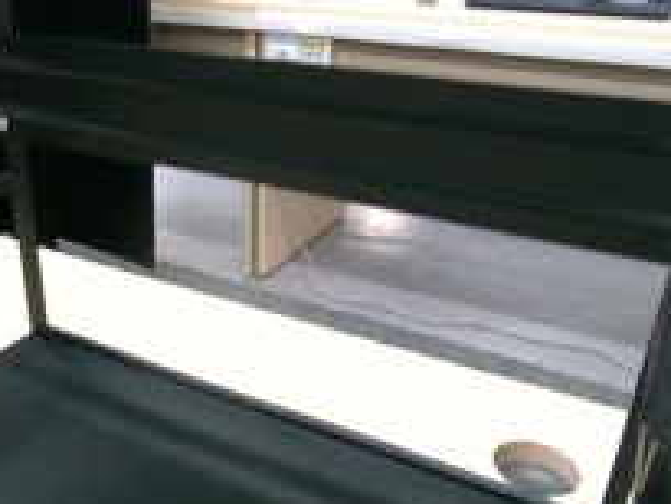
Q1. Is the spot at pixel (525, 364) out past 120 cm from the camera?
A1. Yes

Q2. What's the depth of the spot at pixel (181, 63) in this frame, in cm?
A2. Estimated at 32 cm.

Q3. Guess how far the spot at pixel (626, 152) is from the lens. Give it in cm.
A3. Depth: 26 cm.

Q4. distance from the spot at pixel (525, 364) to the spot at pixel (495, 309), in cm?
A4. Roughly 25 cm.

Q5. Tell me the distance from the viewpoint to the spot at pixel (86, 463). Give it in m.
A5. 0.39 m.

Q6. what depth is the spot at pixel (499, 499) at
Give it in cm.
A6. I'd say 39 cm.

